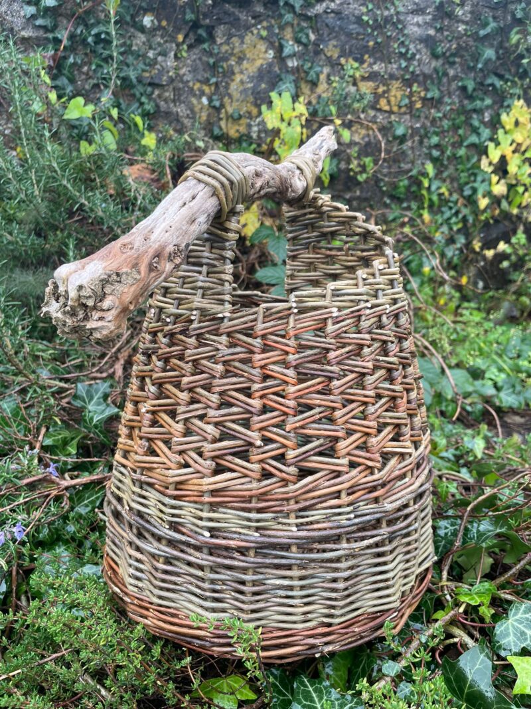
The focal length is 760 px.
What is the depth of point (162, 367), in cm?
72.5
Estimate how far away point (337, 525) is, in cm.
68.1
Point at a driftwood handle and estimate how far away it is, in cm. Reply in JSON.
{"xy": [160, 245], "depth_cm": 62.2}
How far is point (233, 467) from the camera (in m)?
0.674
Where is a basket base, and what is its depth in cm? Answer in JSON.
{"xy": [271, 635], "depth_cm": 68.2}
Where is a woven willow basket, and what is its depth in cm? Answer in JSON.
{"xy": [275, 444], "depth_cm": 68.2}
